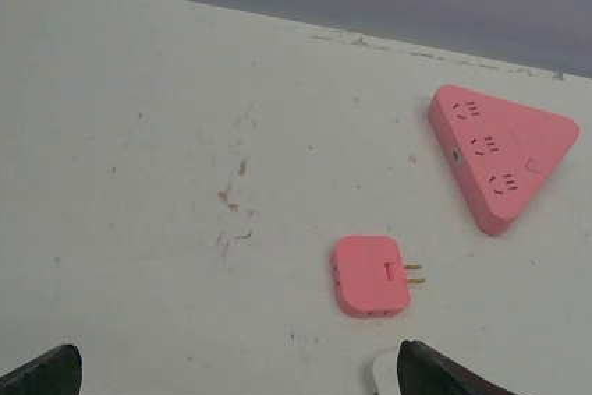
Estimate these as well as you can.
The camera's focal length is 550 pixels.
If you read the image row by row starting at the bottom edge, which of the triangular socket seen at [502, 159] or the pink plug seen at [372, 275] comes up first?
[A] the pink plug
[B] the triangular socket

A

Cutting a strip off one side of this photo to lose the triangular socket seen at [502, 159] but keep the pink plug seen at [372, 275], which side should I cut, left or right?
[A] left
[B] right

B

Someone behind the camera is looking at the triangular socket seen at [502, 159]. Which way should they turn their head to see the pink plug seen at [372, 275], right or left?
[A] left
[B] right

A

